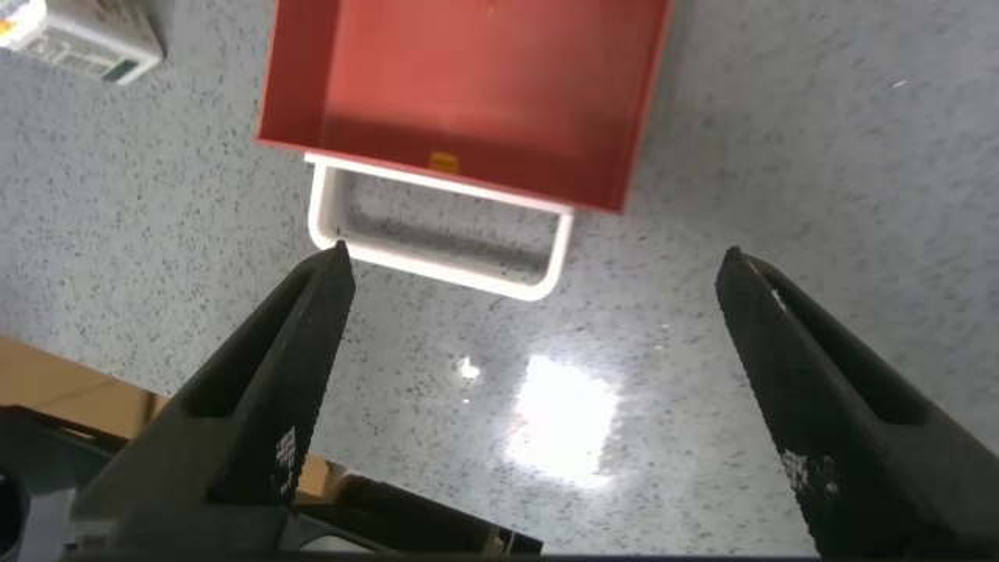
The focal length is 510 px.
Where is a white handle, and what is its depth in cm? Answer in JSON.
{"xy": [380, 252], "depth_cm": 29.4}
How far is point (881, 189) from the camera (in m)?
0.27
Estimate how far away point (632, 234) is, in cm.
29.8
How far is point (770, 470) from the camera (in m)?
0.30
